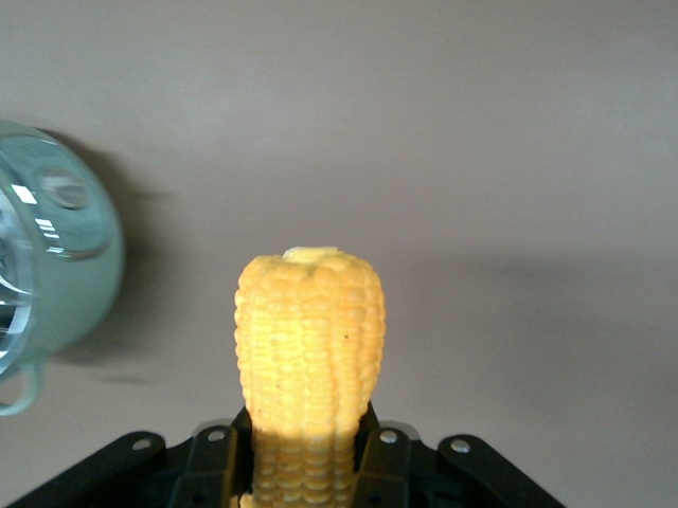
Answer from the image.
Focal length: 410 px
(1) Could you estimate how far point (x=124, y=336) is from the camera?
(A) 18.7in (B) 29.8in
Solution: (A)
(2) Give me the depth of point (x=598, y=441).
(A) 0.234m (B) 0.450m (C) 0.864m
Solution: (B)
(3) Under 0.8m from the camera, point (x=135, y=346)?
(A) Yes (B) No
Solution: (A)
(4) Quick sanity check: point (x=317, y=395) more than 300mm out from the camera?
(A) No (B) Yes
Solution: (A)
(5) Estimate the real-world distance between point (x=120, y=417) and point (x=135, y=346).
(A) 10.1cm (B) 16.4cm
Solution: (A)
